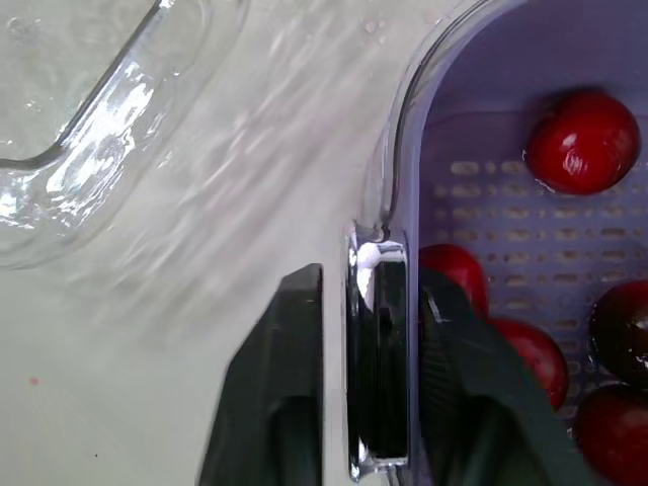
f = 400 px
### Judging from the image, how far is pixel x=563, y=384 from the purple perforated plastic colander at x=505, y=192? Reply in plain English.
A straight line from pixel x=563, y=384 to the purple perforated plastic colander at x=505, y=192 would be 6.2 centimeters long.

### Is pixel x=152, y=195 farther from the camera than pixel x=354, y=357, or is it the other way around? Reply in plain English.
As for pixel x=152, y=195 and pixel x=354, y=357, the farther away is pixel x=152, y=195.

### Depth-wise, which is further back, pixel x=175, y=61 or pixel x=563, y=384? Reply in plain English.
Measured from the camera, the farther of pixel x=175, y=61 and pixel x=563, y=384 is pixel x=175, y=61.

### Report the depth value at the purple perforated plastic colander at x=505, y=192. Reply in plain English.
Looking through the camera, the purple perforated plastic colander at x=505, y=192 is about 13.2 centimeters away.

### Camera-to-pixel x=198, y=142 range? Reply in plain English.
The photo places pixel x=198, y=142 at a depth of 14.3 centimeters.

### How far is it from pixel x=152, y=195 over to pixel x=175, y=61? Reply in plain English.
A string stretched from pixel x=152, y=195 to pixel x=175, y=61 would measure 5.0 centimeters.

